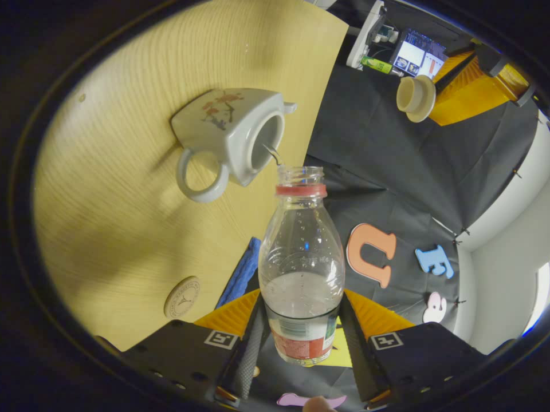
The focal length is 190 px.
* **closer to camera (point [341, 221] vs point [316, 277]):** Point [316, 277].
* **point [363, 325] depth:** 7.3 centimetres.
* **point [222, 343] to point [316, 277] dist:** 6.4 centimetres.
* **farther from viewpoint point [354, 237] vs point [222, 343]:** Point [354, 237].
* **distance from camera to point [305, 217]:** 10.1 centimetres.
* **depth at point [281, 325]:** 10.1 centimetres.
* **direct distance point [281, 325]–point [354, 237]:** 67.3 centimetres.
